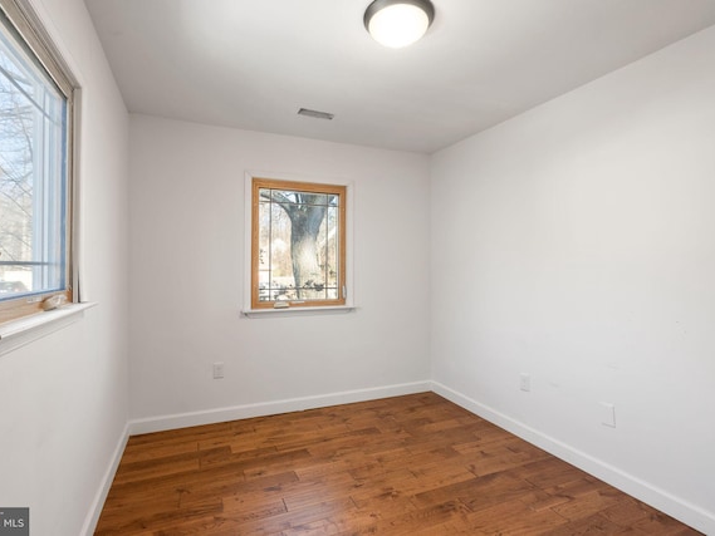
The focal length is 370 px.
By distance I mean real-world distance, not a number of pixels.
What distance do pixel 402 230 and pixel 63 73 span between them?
2853mm

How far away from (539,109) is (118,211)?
302 centimetres

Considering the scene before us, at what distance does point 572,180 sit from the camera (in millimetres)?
2496

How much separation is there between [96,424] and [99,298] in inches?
25.3

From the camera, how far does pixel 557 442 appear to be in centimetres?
257

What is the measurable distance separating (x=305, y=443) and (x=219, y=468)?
0.62 metres

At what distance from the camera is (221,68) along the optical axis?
216 centimetres

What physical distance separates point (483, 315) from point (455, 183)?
4.14ft

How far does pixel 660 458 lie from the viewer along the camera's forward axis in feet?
6.71

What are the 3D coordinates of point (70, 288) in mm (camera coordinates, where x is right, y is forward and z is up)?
(-1220, 1523, -85)

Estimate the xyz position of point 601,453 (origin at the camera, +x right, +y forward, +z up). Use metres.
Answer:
(1.49, 2.32, -1.14)

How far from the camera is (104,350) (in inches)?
79.6

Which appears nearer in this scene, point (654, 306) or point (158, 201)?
point (654, 306)

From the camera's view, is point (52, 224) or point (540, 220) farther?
point (540, 220)

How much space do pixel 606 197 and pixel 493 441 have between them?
6.07 ft

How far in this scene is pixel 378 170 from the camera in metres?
3.63

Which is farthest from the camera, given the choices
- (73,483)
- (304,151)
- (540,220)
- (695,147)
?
(304,151)

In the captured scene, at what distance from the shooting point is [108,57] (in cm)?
201

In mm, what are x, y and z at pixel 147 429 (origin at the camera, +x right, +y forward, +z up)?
(-1613, 2770, -1243)

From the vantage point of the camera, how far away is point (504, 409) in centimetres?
300

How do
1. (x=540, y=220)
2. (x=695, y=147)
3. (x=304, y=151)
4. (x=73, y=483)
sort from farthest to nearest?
1. (x=304, y=151)
2. (x=540, y=220)
3. (x=695, y=147)
4. (x=73, y=483)

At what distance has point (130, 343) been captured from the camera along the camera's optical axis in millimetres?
2746

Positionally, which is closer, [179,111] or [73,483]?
[73,483]
